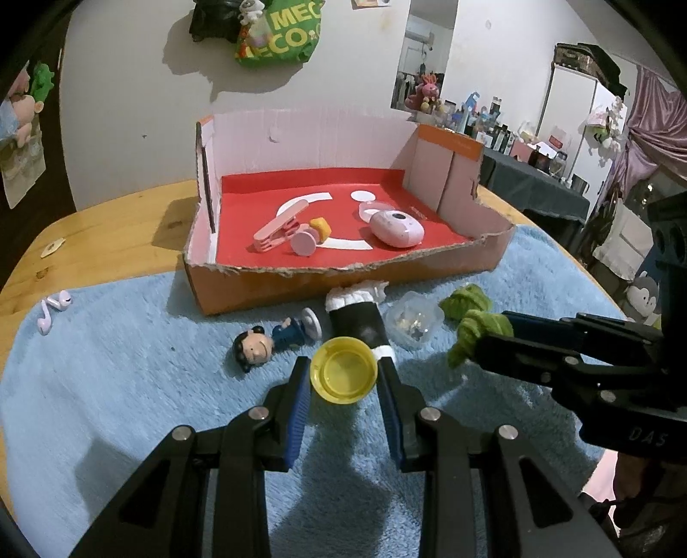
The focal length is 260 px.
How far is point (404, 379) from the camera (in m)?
0.149
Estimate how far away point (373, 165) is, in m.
0.335
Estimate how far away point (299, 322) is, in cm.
15.4
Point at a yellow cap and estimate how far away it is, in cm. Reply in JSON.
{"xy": [344, 369], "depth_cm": 11.4}
